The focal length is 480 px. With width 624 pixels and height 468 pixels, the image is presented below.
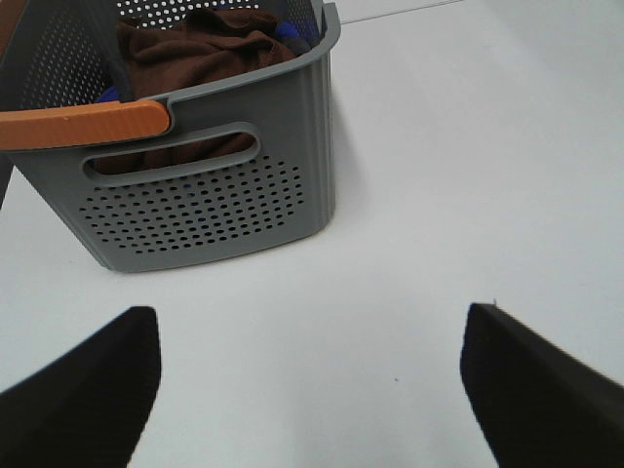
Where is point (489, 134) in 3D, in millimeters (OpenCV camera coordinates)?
(196, -86, 527)

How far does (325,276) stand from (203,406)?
5.70 inches

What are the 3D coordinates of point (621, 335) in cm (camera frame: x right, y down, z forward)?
(23.7, 9.4, 36.9)

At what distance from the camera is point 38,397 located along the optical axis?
0.077 m

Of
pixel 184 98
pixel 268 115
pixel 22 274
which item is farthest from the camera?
pixel 22 274

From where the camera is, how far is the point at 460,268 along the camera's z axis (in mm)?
422

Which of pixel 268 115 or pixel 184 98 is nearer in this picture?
pixel 184 98

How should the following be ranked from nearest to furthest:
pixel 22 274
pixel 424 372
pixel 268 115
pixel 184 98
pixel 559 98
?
1. pixel 184 98
2. pixel 268 115
3. pixel 424 372
4. pixel 22 274
5. pixel 559 98

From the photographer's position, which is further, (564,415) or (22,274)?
(22,274)

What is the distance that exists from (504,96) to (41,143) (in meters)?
0.483

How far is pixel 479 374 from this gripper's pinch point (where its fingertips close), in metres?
0.040

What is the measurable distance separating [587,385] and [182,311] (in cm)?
38.1

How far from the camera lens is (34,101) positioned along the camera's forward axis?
0.433 metres

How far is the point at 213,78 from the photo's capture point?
42.4 centimetres

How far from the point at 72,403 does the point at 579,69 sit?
65.3 cm

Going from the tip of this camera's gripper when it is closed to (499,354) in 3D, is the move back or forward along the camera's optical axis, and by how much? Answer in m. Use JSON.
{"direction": "back", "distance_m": 0.019}

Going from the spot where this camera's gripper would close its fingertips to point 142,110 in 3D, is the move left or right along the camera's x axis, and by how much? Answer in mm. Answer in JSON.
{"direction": "left", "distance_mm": 100}

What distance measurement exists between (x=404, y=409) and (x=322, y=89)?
9.30 inches

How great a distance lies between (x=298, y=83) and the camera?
1.031 feet

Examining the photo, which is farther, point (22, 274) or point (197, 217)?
point (22, 274)

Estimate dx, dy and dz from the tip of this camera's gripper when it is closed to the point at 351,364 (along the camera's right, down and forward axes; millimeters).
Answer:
(32, 86, 256)

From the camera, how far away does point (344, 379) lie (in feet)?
1.210

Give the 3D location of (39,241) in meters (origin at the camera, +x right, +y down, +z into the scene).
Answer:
(-0.274, 0.029, 0.492)

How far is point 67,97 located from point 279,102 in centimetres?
29.3

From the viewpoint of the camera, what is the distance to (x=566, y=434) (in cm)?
7.8

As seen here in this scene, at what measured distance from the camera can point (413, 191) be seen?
486 millimetres

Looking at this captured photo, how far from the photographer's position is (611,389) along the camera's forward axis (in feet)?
0.262
